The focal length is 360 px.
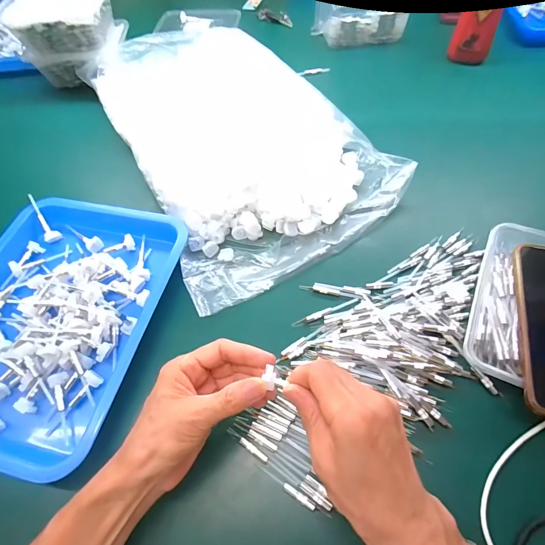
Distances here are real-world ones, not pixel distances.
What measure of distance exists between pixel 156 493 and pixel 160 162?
0.381 meters

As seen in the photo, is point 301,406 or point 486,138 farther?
point 486,138

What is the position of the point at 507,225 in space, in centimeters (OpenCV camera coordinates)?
(24.9, -4.9, 38.2)

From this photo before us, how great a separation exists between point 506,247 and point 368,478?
288mm

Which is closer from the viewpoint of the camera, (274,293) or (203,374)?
(203,374)

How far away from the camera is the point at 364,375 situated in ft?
1.093

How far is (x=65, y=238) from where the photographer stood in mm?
464

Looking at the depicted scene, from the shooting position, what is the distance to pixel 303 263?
411 mm

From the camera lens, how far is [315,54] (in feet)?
2.193

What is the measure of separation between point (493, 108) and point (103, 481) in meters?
0.686

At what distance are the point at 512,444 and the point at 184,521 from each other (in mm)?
277

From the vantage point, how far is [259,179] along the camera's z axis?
45.7cm

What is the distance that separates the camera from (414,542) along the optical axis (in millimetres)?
212

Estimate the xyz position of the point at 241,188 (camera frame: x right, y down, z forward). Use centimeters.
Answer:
(-3.9, -10.6, 45.2)

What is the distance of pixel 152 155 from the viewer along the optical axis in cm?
48.5

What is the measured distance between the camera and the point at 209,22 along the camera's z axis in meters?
0.764

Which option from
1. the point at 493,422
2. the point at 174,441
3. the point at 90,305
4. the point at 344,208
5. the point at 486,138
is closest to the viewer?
the point at 174,441

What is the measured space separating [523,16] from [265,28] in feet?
1.581

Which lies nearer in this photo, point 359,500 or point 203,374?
point 359,500

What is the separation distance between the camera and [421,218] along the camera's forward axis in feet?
1.483

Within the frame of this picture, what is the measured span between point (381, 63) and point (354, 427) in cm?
65.2

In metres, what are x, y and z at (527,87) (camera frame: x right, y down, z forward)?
(0.406, -0.295, 0.574)

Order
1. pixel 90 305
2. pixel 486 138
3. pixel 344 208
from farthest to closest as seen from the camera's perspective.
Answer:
pixel 486 138 > pixel 344 208 > pixel 90 305
